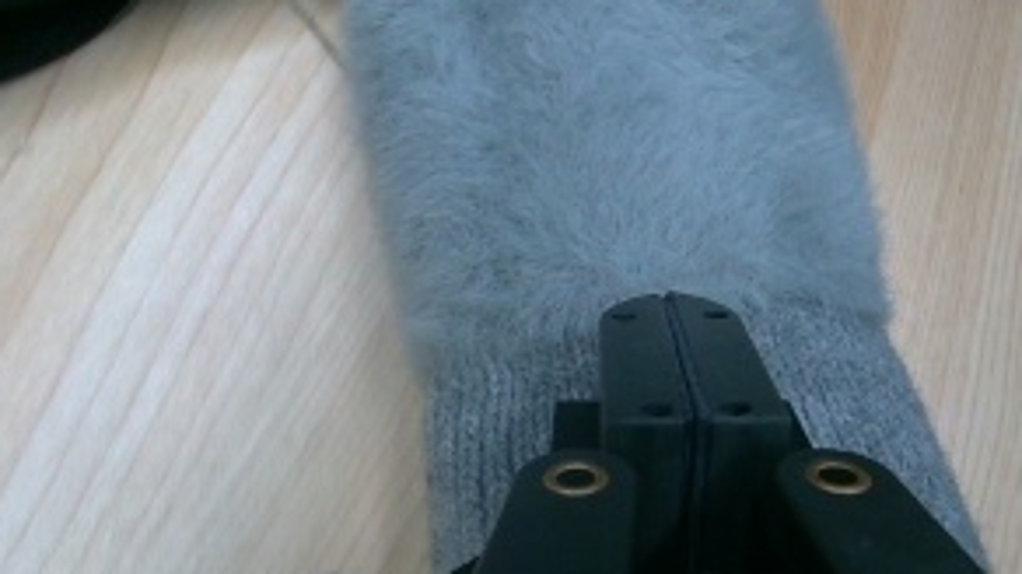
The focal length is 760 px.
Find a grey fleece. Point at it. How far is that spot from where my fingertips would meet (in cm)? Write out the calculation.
Where the fingertips would meet: at (681, 418), depth ≈ 11.2 cm
Grey fleece: at (603, 99), depth ≈ 15.1 cm
Ahead = object depth − fingertip depth = 15.1 − 11.2 = 3.9 cm
Right of the fingertips ≈ -1.2 cm
Down from the fingertips ≈ -6.1 cm
Total distance = √(ahead² + right² + down²) = √(3.9² + (-1.2)² + (-6.1)²) = 7.3 cm
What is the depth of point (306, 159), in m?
0.14
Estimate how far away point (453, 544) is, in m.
0.11
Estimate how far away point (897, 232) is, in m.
0.16
